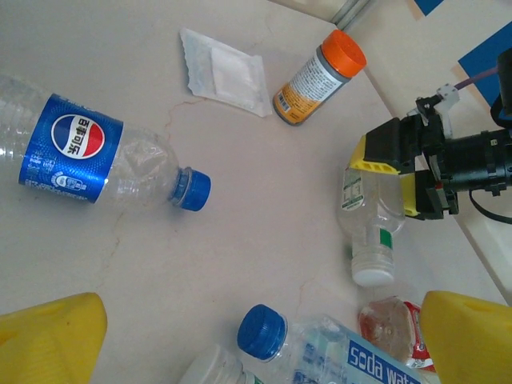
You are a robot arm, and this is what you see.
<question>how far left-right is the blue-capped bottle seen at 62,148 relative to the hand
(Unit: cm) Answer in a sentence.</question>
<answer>Laterally, the blue-capped bottle seen at 62,148 lies away from the gripper tips by 10.8cm left.</answer>
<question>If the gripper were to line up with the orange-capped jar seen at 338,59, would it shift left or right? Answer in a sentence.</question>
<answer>The orange-capped jar seen at 338,59 lies to the gripper's right.</answer>
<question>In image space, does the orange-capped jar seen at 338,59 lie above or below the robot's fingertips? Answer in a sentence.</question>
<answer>The orange-capped jar seen at 338,59 appears above the robot's fingertips in the photo.</answer>
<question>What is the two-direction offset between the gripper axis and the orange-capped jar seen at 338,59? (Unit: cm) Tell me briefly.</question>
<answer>Move 8.1cm right and 5.5cm up.</answer>
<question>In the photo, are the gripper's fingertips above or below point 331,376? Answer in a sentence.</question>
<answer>The gripper's fingertips appear above point 331,376 in the photo.</answer>
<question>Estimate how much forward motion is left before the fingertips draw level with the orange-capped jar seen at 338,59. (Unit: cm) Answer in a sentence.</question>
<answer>In the gripper's forward direction, the gap from the tips to the orange-capped jar seen at 338,59 measures 28.2cm.</answer>
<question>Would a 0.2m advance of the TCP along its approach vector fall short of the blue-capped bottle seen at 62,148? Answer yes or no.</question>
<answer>No.</answer>
